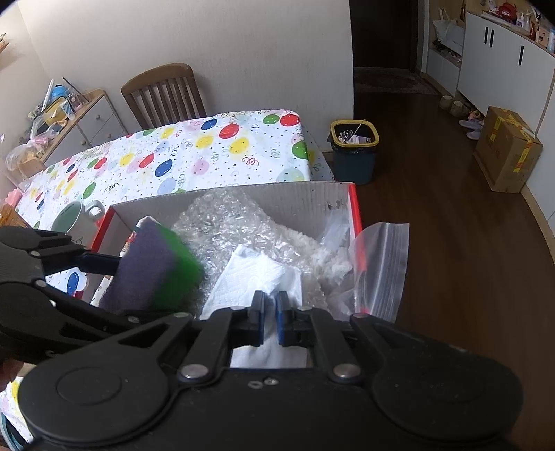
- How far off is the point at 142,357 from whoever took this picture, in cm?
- about 6.2 cm
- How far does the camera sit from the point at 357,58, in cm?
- about 206.4 cm
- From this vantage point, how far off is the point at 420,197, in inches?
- about 46.7 in
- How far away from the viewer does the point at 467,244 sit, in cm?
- about 98.9 cm
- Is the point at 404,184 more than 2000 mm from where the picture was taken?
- no
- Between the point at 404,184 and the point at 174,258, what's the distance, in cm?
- about 137.4 cm
